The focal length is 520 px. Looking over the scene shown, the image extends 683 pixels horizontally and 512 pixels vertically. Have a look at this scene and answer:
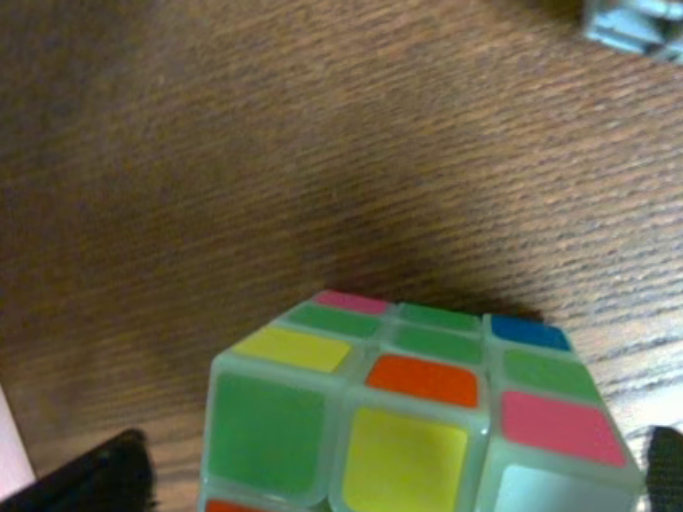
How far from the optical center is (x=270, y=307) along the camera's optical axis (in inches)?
5.04

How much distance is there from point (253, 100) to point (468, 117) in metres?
0.049

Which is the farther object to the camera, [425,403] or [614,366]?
[614,366]

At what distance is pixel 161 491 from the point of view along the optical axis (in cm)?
9.2

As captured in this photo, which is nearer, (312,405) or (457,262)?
(312,405)

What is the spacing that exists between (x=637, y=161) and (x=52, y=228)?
0.140 metres

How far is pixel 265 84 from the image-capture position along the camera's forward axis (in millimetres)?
122

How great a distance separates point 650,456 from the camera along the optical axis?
0.079 meters

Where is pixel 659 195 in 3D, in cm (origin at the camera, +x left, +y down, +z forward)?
(-6.9, -1.3, 10.7)

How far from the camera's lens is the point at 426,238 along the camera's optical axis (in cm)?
11.9

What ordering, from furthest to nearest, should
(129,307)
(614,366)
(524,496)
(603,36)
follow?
(129,307) > (614,366) > (603,36) > (524,496)

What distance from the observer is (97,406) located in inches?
5.57

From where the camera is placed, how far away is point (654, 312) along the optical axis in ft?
0.361

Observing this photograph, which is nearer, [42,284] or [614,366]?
[614,366]

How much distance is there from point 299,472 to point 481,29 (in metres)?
0.095

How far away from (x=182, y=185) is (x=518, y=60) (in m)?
0.082

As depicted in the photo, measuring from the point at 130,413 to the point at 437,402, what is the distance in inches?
4.04

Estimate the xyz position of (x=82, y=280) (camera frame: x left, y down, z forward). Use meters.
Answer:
(0.065, 0.006, 0.137)

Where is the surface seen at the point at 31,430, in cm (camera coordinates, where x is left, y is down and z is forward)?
(8.3, 4.8, 14.6)

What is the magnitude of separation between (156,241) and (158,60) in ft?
0.140

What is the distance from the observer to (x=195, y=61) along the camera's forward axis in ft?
0.408

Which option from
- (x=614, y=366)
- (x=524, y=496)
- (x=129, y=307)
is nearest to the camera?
(x=524, y=496)

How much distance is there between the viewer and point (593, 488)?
5.8 centimetres
